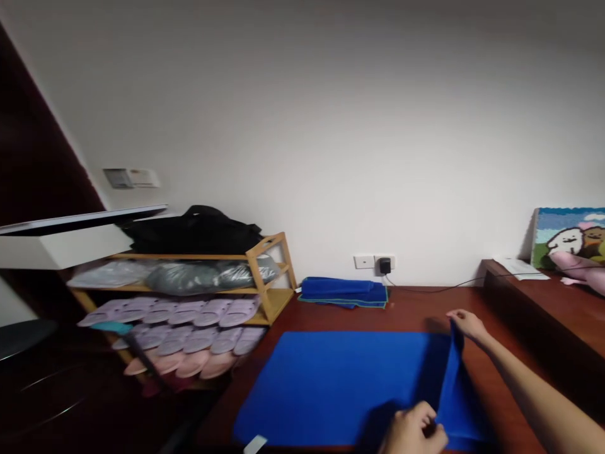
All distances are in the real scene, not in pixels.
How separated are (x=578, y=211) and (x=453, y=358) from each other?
78.6 centimetres

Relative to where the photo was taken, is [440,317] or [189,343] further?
[189,343]

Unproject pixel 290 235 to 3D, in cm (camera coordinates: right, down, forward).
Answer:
(-4.7, 5.5, 111.8)

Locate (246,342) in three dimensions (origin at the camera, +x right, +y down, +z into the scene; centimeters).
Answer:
(-20.0, 60.0, 91.4)

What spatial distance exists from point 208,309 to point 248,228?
17.28 inches

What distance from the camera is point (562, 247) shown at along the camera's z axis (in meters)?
0.493

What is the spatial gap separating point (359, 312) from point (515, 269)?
0.620m

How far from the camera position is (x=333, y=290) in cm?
85.1

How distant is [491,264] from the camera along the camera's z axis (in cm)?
62.6

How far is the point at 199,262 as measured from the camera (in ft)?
2.808

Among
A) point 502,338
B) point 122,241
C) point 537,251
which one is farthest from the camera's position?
point 122,241

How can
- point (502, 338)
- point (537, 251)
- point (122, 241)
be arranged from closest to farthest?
point (502, 338), point (537, 251), point (122, 241)

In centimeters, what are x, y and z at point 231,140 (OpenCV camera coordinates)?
(-34.0, -59.3, 121.3)

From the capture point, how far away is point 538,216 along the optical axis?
51.2 centimetres

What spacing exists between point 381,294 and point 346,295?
0.143 meters

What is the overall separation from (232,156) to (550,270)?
5.141 feet

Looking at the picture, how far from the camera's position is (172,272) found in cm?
83.9

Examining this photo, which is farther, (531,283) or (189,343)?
(189,343)

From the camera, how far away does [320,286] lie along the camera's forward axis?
0.895 meters

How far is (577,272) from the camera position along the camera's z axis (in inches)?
16.38

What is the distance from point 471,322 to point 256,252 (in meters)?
0.653

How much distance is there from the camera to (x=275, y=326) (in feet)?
2.580
